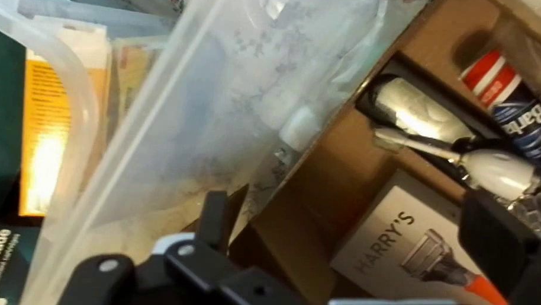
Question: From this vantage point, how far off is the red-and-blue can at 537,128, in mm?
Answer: 315 mm

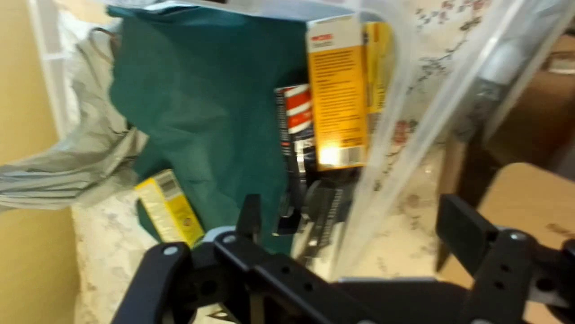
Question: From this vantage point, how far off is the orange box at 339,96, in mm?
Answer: 302 mm

